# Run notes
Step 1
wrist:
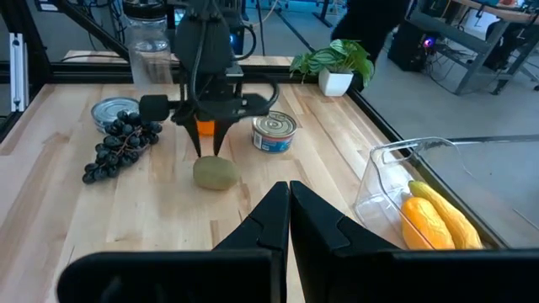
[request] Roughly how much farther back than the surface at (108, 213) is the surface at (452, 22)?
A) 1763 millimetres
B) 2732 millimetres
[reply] B
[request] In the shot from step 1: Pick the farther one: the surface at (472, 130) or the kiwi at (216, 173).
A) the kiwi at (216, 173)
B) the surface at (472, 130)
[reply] B
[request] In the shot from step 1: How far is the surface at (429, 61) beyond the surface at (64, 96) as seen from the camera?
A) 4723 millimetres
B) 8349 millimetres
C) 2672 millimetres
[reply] C
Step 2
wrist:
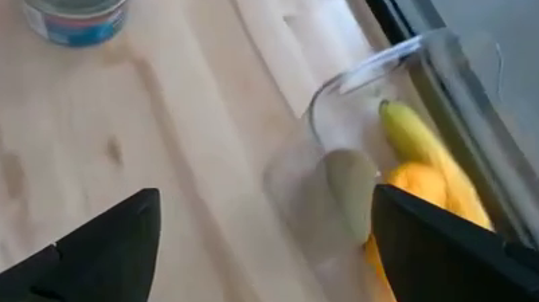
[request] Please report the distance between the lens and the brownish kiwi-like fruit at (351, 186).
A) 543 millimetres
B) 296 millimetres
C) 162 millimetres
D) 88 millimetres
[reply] B
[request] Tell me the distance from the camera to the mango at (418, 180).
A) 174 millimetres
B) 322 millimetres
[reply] B
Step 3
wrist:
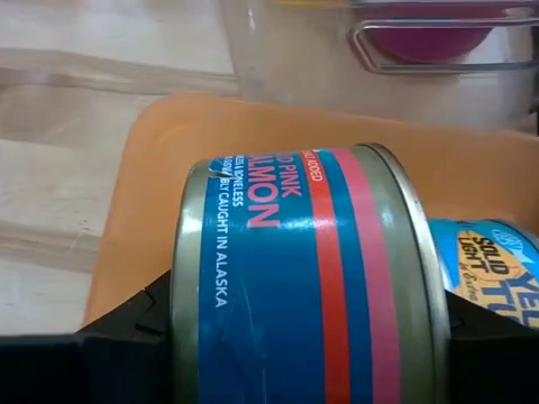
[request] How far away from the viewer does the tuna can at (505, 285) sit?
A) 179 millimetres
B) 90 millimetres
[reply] B
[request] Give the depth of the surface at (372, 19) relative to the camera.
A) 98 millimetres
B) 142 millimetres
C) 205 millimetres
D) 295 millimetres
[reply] C
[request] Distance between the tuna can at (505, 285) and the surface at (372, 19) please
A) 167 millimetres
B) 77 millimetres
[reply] A
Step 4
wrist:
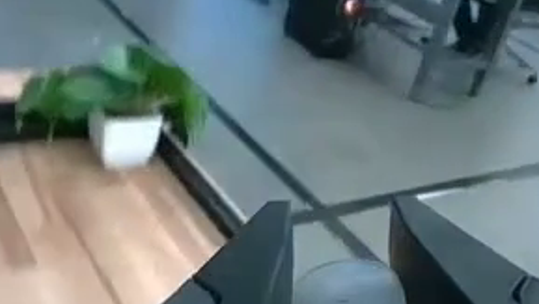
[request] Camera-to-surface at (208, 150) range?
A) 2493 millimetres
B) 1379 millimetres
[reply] A
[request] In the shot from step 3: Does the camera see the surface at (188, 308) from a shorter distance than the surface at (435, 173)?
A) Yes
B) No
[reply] A
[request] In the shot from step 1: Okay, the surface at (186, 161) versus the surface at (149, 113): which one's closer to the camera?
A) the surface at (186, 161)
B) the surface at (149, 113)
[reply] B
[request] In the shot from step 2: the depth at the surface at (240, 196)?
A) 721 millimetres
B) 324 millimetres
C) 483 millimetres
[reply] B
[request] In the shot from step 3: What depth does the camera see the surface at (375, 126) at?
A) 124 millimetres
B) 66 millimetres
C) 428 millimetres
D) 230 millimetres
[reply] A
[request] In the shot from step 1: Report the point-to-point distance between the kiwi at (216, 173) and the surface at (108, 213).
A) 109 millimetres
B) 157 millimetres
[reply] B
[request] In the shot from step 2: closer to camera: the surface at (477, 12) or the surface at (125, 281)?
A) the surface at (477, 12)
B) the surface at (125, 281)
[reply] B
